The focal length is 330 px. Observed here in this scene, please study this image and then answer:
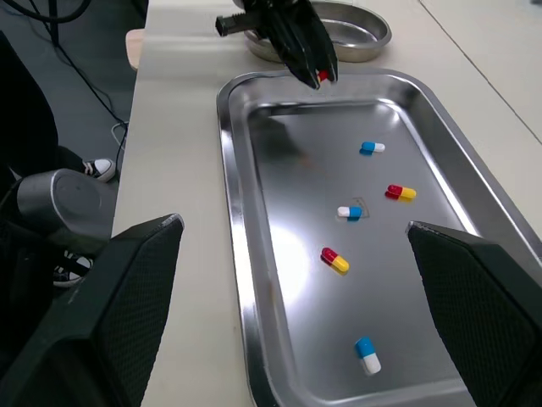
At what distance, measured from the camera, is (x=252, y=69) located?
0.364 metres

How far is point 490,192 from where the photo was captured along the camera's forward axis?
9.87 inches

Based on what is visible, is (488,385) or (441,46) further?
(441,46)

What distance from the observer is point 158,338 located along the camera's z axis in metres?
0.080

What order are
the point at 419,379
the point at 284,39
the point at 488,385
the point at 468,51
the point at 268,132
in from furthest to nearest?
the point at 468,51
the point at 268,132
the point at 284,39
the point at 419,379
the point at 488,385

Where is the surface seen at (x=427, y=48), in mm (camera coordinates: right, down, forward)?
(199, -200, 420)

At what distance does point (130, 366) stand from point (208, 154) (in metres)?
0.236

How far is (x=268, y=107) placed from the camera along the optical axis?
0.325 metres

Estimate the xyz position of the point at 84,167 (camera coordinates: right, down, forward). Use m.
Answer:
(-0.675, -0.134, 1.179)

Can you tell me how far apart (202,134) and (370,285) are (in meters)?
0.192

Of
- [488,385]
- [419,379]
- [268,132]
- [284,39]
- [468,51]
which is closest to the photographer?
[488,385]

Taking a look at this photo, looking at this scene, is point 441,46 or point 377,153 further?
point 441,46

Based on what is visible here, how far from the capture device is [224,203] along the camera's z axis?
259 millimetres

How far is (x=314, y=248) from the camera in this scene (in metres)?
0.239

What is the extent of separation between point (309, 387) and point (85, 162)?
1.281 meters

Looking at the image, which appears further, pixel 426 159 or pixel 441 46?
pixel 441 46

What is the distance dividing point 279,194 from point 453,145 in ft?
0.516

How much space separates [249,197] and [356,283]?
0.100 metres

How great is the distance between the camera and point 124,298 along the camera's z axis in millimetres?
63

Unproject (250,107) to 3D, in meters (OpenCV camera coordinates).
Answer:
(-0.021, -0.094, 0.319)

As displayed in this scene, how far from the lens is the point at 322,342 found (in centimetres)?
20.2

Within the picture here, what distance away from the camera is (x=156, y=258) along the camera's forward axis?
79 millimetres

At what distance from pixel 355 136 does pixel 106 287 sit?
0.283 metres
